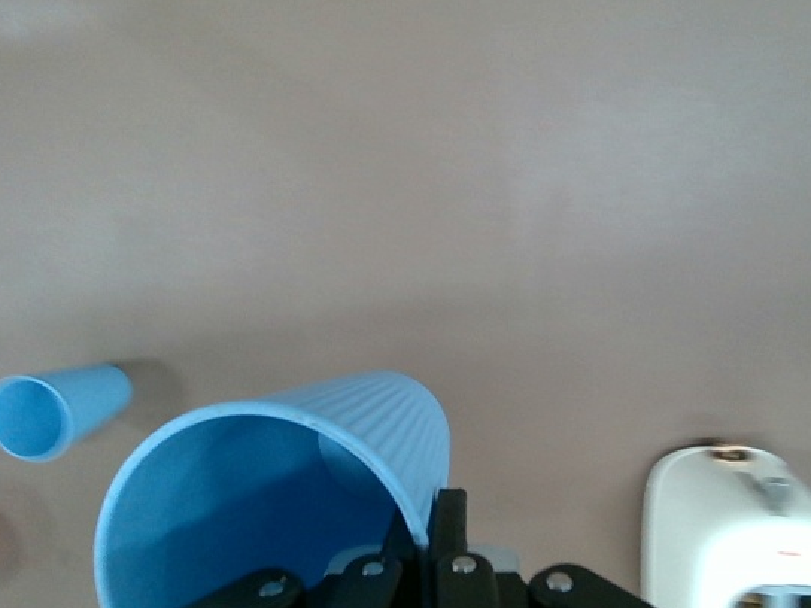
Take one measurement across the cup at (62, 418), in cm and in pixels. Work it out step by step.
Real size ≈ 7.5 cm
Edge pixels: (56, 371), (67, 449)
Apparent size = √((67 - 56)² + (449 - 371)²) = 79 px
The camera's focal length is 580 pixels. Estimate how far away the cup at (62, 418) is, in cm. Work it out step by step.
Distance = focal length · real size / apparent size = 580 · 7.5 / 79 = 55.1 cm
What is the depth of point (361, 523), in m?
0.22
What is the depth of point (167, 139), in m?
0.59
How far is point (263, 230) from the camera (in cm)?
59.9
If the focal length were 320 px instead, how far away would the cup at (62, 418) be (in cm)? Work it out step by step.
Distance = focal length · real size / apparent size = 320 · 7.5 / 79 = 30.4 cm
